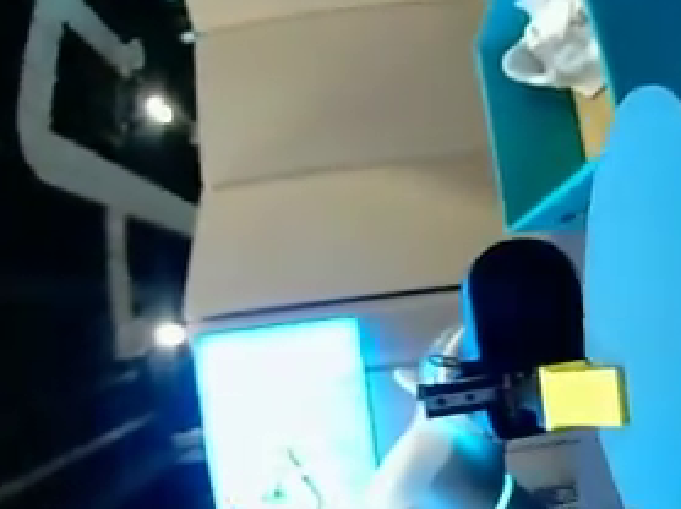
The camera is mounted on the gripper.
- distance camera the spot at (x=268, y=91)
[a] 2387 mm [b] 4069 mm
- [a]
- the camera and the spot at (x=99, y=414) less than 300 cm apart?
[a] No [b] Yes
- [a]
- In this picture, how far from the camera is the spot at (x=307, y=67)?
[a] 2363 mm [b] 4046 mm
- [a]
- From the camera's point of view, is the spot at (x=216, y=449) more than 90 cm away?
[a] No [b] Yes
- [b]
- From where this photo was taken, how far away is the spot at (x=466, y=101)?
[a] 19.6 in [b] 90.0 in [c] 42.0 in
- [b]
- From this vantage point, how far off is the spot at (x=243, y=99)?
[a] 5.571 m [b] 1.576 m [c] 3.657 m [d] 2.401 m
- [d]
